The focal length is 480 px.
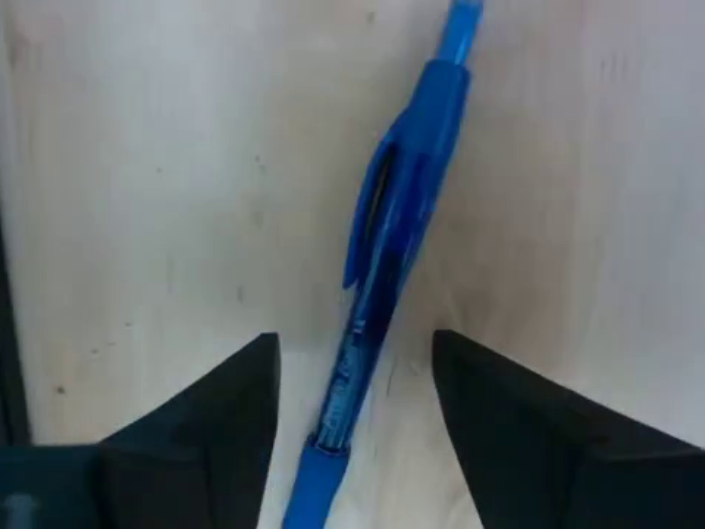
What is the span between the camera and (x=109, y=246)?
10.5 centimetres

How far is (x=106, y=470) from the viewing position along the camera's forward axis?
0.03 m

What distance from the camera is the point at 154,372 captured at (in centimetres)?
11.3

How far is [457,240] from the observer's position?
3.97 inches

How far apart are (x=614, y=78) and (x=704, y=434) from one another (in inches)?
3.10

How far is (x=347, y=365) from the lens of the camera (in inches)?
4.13

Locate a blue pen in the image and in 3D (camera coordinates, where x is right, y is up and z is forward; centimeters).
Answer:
(384,287), at (0.6, -0.5, 9.9)

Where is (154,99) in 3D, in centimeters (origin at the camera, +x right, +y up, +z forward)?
(-4.1, 3.5, 9.7)

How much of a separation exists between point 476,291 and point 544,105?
3.9 cm

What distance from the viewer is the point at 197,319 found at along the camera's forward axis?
109mm

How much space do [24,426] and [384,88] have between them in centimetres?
12.4

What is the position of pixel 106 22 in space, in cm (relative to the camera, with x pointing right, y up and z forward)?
(-5.0, 4.9, 9.3)

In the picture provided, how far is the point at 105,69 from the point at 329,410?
0.09 m

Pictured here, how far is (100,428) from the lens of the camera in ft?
0.39

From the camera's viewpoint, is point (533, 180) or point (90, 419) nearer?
point (533, 180)

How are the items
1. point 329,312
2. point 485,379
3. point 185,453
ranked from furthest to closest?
point 329,312
point 485,379
point 185,453

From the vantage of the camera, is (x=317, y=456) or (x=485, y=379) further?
(x=317, y=456)

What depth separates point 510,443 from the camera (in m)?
0.08
